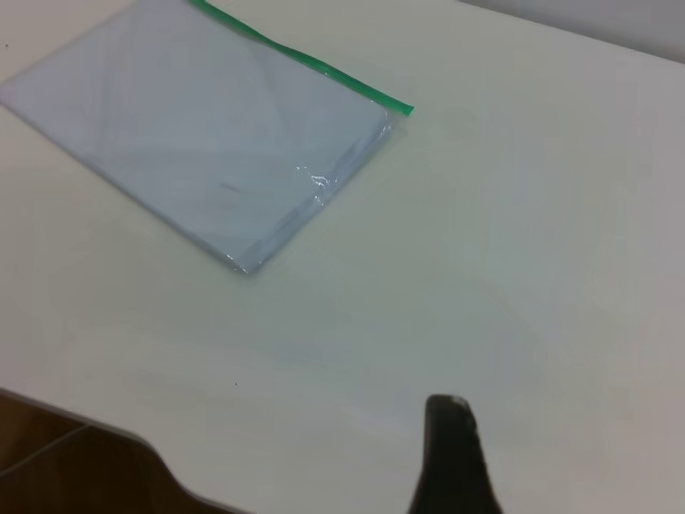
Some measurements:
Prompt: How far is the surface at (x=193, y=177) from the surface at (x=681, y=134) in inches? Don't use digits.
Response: eighteen inches

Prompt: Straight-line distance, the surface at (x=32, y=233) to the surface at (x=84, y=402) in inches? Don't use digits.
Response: six inches

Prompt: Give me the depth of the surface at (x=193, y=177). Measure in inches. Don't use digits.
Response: twenty-three inches

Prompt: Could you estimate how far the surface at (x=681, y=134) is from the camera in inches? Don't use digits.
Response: twenty-five inches

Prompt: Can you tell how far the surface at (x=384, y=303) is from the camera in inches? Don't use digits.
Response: twenty inches

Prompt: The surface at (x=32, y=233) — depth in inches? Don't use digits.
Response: twenty-one inches

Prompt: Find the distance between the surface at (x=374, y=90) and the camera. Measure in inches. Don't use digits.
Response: twenty-five inches

